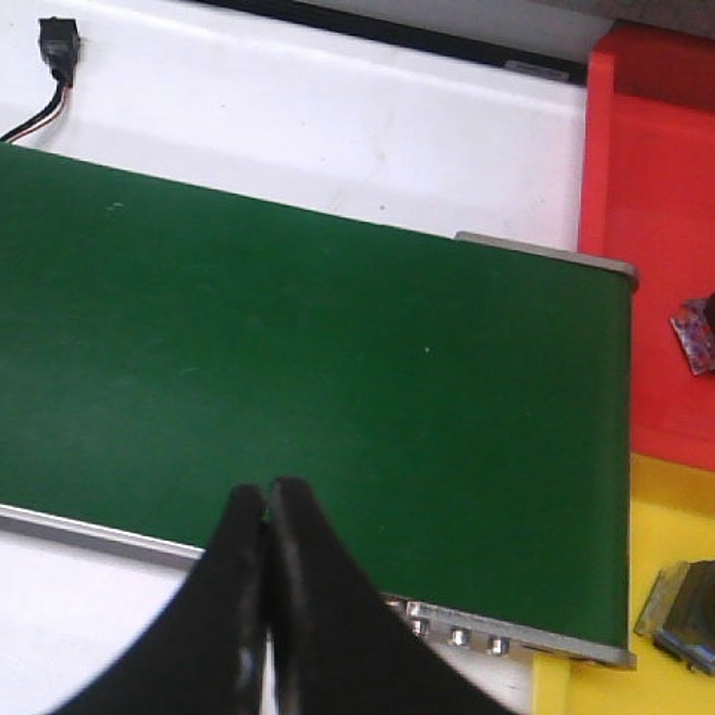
Prompt: Which way should the camera pan to bring the red tray seen at (666, 125) to the middle of the frame: left or right?
Response: right

Prompt: If a marble started at the red tray seen at (666, 125) and rolled straight toward the right edge of the photo, would it cross the photo's centre line?
Response: no

